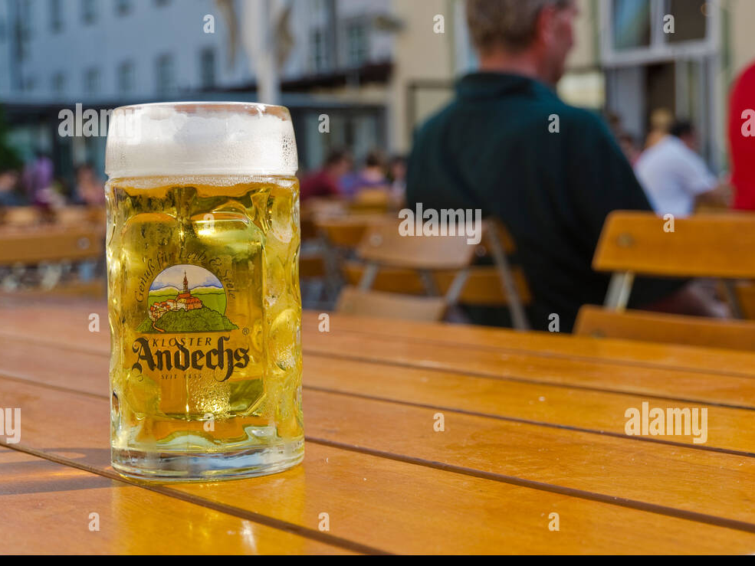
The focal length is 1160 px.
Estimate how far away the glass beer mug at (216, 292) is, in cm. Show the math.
Edge pixels: (200, 102), (207, 480)
Real size: about 24.0 cm
Size in pixels = sqrt((207 - 200)^2 + (480 - 102)^2) = 378 px
Distance = focal length * real size / size in pixels = 1160 * 24.0 / 378 = 73.7 cm
